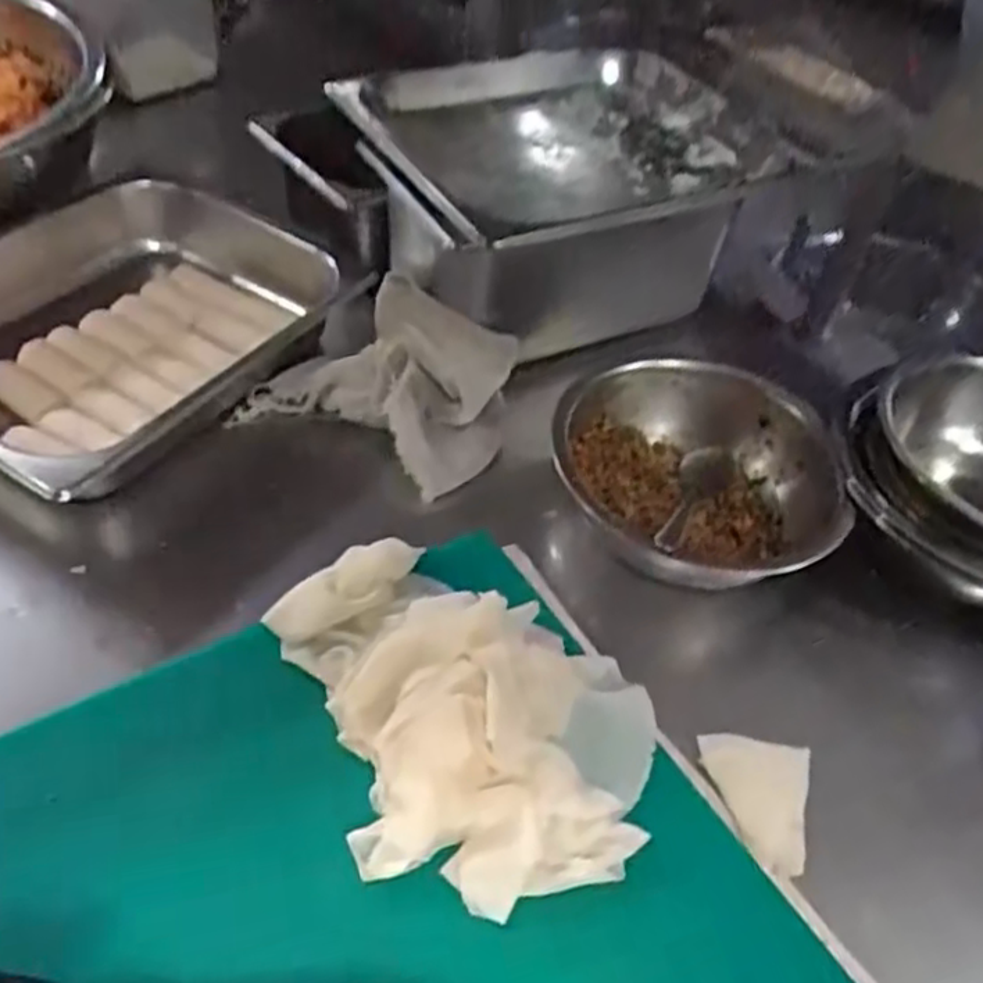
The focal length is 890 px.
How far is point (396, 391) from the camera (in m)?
0.679
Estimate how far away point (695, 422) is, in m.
0.623
